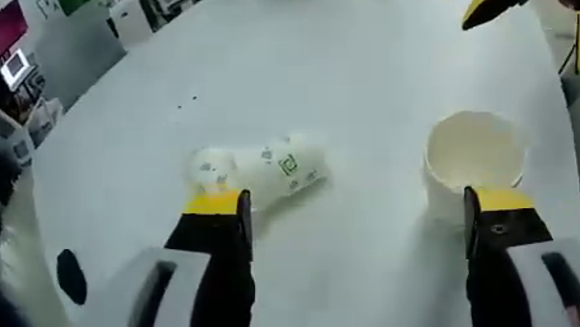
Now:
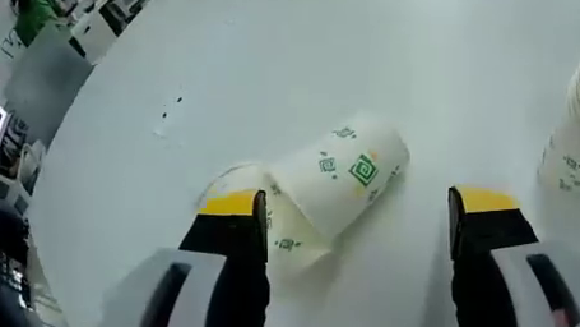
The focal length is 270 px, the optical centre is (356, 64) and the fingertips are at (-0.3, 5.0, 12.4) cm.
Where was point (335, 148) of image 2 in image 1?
[275, 146]
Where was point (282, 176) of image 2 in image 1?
[238, 157]
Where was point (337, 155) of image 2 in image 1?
[275, 151]
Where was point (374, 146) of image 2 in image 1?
[300, 151]
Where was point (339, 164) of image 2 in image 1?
[275, 157]
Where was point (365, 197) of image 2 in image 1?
[286, 183]
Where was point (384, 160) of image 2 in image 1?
[304, 161]
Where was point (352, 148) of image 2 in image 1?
[285, 149]
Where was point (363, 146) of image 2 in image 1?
[292, 149]
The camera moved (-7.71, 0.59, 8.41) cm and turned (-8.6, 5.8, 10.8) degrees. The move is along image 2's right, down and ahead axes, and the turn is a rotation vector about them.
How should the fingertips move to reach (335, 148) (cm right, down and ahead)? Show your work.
Same point in image 1: (275, 146)
Lens distortion: too large to triangulate
Estimated depth ≈ 16.4 cm
Right of the camera = (x - centre x) * depth / focal length = (335 - 356) * 16.4 / 270 = -1.3 cm
Down from the camera = (y - centre y) * depth / focal length = (148 - 64) * 16.4 / 270 = 5.1 cm
Offset = (right, down, depth) - fingertips = (-1.3, 5.1, 16.4) - (-0.3, 5.0, 12.4) = (-1.0, 0.1, 4.0) cm
Between the fingers? no
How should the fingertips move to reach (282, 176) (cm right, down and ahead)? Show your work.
Same point in image 1: (238, 157)
Lens distortion: too large to triangulate
Estimated depth ≈ 15.0 cm
Right of the camera ≈ -4.5 cm
Down from the camera ≈ 6.8 cm
Offset = (right, down, depth) - fingertips = (-4.5, 6.8, 15.0) - (-0.3, 5.0, 12.4) = (-4.2, 1.8, 2.6) cm
Between the fingers? no
